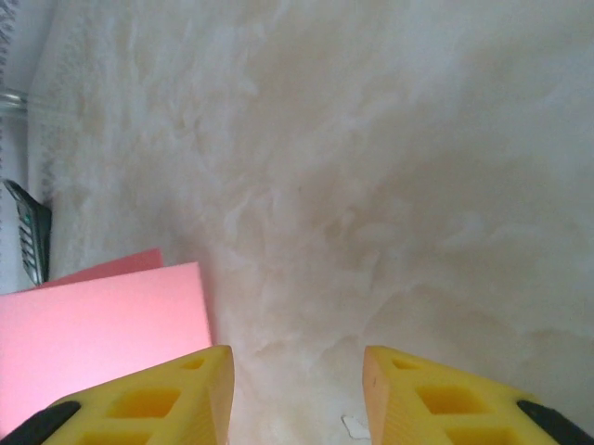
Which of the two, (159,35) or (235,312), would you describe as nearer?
(235,312)

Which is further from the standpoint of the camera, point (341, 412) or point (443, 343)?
point (341, 412)

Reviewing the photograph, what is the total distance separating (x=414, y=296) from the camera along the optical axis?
108mm

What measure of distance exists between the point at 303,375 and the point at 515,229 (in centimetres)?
9.2

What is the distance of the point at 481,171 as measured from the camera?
9.5cm

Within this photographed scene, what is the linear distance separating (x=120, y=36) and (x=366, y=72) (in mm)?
275

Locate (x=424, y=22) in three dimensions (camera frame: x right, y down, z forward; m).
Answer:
(0.038, -0.061, 0.108)

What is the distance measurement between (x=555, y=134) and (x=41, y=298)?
190 mm

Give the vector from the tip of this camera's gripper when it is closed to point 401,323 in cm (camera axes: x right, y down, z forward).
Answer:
(3.1, -0.6, 1.8)

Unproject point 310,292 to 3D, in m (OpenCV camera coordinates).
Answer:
(0.005, 0.025, 0.139)

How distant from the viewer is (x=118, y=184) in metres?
0.298

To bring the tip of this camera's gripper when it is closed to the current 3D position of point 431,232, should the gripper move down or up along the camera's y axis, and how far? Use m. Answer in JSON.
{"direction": "up", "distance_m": 0.034}

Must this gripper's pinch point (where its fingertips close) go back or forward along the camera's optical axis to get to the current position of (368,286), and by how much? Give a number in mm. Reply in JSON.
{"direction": "forward", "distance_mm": 27}

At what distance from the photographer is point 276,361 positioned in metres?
0.152

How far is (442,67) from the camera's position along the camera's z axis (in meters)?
0.104

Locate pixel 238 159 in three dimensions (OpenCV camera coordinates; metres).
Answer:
(-0.028, -0.032, 0.175)

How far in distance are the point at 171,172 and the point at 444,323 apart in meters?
0.184

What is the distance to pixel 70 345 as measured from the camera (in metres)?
0.158

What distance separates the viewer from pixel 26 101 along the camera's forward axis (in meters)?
0.703

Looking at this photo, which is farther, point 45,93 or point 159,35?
point 45,93

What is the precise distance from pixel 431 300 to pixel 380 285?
0.056 feet

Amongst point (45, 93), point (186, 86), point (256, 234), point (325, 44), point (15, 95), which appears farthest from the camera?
point (15, 95)

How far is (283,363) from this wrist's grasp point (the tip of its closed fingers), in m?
0.059

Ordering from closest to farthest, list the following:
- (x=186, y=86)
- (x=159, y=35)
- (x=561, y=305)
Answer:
(x=561, y=305), (x=186, y=86), (x=159, y=35)

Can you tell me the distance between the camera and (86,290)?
0.521ft

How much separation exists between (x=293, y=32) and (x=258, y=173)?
60mm

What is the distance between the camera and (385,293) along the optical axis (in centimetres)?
11.5
